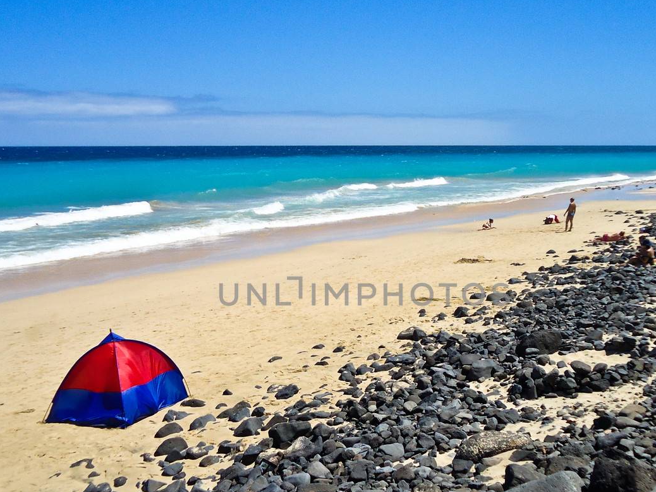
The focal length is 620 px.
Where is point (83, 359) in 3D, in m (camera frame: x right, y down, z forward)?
(-3.48, 1.63, 9.00)

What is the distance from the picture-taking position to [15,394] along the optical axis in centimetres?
955

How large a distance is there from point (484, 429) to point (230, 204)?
117ft

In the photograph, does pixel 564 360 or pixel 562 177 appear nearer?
pixel 564 360

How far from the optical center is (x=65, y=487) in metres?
6.72

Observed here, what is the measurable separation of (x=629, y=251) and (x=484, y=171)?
6113cm

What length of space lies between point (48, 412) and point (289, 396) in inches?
131

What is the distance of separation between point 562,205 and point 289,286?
78.7 ft

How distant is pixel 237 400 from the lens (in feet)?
28.2

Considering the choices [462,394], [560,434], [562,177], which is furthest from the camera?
[562,177]

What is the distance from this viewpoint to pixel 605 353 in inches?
327

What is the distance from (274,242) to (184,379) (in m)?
14.6

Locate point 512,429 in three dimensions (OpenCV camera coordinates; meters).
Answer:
(2.00, 1.99, 6.53)

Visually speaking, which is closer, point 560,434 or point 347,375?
point 560,434

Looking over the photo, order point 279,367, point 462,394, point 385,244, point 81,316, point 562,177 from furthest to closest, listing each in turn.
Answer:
point 562,177, point 385,244, point 81,316, point 279,367, point 462,394

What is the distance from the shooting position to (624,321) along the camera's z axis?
367 inches

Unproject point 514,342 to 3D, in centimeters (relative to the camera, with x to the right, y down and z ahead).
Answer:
(283, 146, 925)

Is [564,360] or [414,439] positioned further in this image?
[564,360]

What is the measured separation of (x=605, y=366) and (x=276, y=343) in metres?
5.56

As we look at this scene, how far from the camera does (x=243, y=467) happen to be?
6591 mm

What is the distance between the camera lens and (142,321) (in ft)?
42.9

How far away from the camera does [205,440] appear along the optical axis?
295 inches

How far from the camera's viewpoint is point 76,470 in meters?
7.08
